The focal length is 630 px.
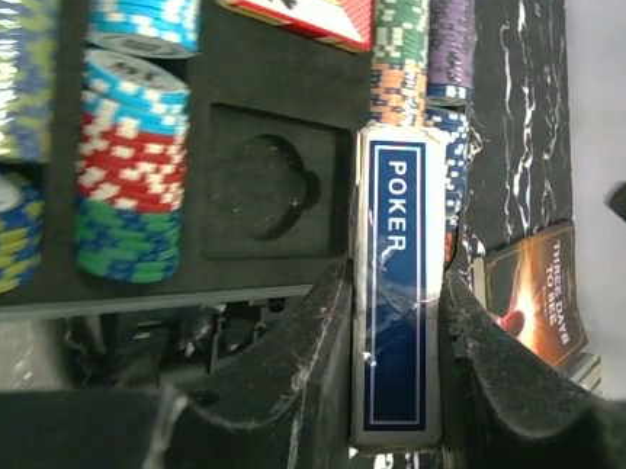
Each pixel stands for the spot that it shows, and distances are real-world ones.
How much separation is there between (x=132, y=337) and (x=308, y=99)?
0.443ft

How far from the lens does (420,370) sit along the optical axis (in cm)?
12.2

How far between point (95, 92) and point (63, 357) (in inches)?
4.79

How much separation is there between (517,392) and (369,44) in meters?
0.290

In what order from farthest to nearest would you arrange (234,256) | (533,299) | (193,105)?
1. (533,299)
2. (234,256)
3. (193,105)

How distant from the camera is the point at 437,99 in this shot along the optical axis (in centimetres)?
38.2

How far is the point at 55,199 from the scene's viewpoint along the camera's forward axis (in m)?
0.228

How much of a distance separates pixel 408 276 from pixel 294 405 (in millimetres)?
56

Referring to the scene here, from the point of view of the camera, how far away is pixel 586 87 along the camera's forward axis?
695 mm

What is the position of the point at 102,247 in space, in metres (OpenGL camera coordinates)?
(-0.072, -0.004, -0.233)

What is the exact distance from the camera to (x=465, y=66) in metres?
0.381

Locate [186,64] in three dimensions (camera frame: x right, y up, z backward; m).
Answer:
(-0.050, 0.069, -0.260)

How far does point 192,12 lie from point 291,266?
0.125 m

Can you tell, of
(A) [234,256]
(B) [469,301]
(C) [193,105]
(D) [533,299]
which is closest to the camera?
(B) [469,301]

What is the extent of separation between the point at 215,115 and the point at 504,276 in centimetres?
36.6

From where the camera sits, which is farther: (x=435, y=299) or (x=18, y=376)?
(x=18, y=376)

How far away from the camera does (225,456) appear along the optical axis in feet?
0.153

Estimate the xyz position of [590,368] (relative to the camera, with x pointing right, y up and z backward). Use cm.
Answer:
(33.7, -16.3, -72.8)

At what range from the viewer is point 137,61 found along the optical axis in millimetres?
249

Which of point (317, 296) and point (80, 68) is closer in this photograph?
point (317, 296)

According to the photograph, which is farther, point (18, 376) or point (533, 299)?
point (533, 299)

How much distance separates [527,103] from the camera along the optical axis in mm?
591

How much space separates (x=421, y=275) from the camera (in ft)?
0.412
